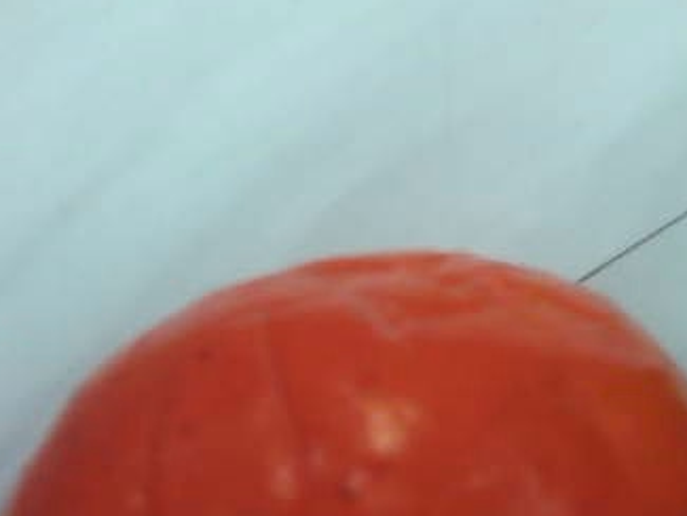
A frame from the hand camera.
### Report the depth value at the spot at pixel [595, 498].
2.8 in.

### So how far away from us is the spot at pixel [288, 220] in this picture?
6.5 in.

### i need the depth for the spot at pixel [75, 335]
6.7 in.

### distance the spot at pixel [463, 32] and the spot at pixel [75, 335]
3.3 in.

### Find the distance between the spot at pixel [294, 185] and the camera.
6.5 in.

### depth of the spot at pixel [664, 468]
3.0 in.

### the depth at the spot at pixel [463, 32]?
6.4 in.

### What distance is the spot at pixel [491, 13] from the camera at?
6.4 in.

